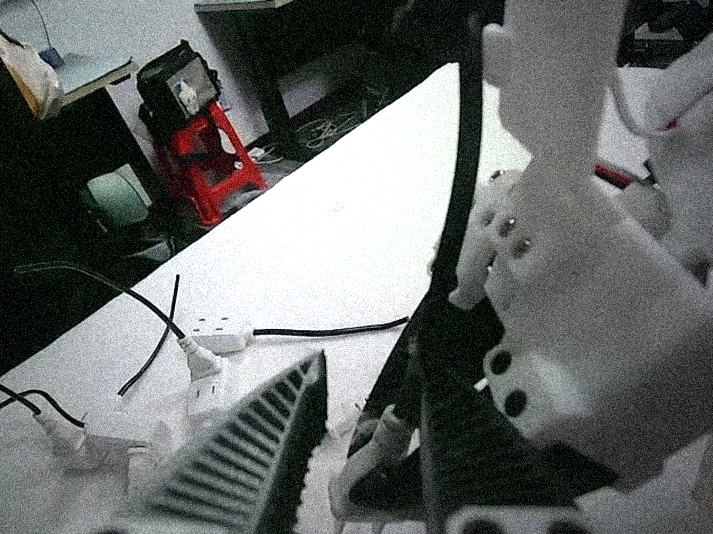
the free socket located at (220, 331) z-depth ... 0.415 m.
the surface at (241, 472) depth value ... 0.088 m.
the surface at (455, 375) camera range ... 0.120 m.
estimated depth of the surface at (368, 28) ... 2.674 m.
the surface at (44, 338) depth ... 0.724 m.
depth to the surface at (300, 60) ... 2.441 m.
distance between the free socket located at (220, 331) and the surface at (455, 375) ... 0.325 m.
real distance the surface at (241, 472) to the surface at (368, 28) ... 2.888 m.
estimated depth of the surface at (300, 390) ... 0.112 m.
